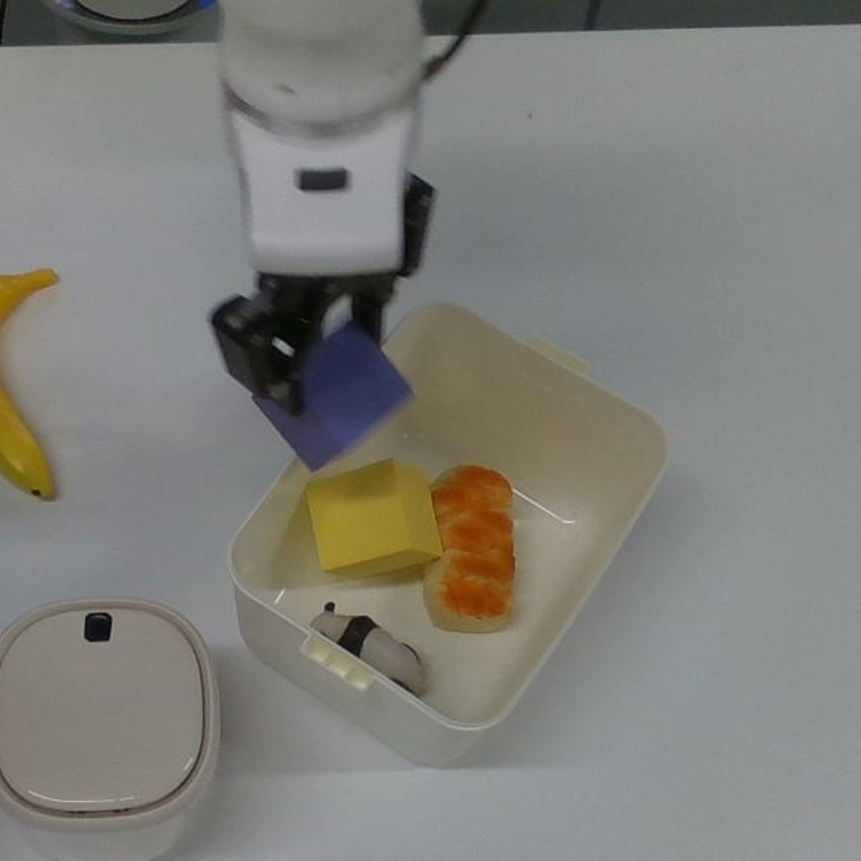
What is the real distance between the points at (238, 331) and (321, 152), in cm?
12.1
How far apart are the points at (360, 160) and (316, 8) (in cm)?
7.1
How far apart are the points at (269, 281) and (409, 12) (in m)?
0.168
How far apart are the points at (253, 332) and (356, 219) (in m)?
0.117
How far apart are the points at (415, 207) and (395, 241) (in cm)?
15.6
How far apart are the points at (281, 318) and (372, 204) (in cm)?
15.6
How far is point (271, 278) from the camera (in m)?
0.646
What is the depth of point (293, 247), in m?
0.537
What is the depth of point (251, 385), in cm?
68.0
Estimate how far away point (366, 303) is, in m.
0.730
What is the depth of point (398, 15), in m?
0.504
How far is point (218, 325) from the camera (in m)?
0.648
